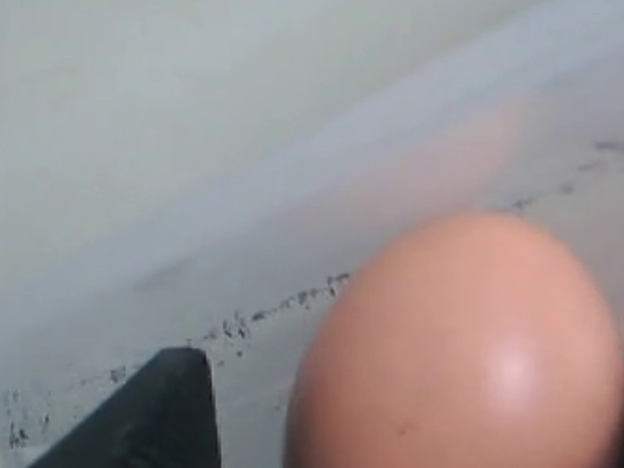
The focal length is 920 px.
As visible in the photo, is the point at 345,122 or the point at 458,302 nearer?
the point at 458,302

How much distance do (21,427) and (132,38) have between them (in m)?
0.09

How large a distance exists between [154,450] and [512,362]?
4.0cm

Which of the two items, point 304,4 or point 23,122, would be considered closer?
point 304,4

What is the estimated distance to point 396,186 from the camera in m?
0.16

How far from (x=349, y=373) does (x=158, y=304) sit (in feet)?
0.28

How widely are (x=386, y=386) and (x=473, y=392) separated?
0.034 ft

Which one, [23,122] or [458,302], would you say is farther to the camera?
[23,122]

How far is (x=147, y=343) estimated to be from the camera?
7.55 inches

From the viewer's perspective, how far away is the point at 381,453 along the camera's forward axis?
0.11m

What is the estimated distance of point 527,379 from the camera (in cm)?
10.5

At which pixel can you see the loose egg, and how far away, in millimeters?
[458,424], 104 millimeters

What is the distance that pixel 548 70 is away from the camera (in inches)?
5.44

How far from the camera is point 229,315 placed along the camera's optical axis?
0.588 feet

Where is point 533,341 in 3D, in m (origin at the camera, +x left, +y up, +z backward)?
(-0.026, -0.012, -0.106)

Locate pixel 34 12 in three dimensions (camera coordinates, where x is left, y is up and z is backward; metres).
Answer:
(0.062, 0.050, -0.211)

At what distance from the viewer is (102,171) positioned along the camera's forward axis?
201 mm

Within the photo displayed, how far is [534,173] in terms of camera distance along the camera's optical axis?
0.460 ft
